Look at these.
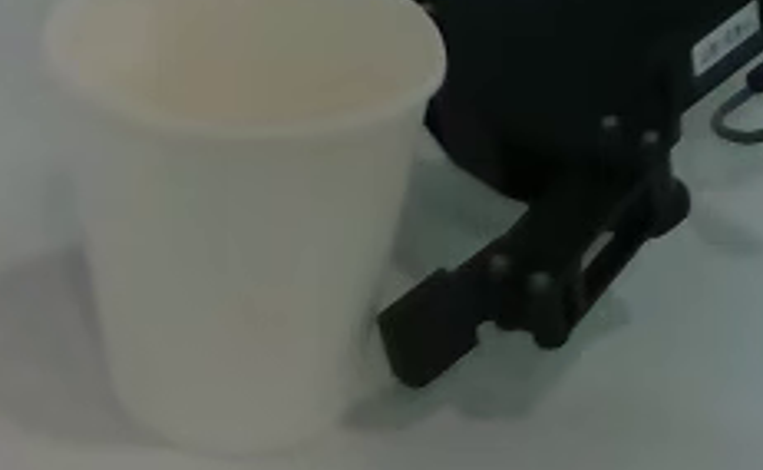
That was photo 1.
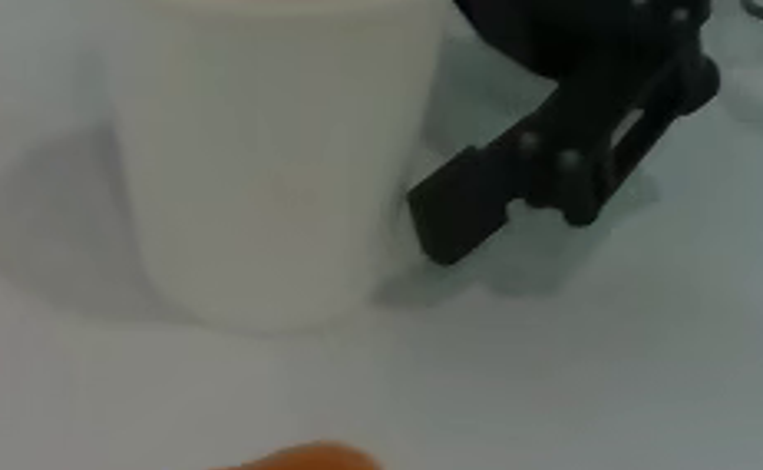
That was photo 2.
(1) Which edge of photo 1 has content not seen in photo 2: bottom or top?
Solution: top
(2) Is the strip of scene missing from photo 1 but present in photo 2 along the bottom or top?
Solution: bottom
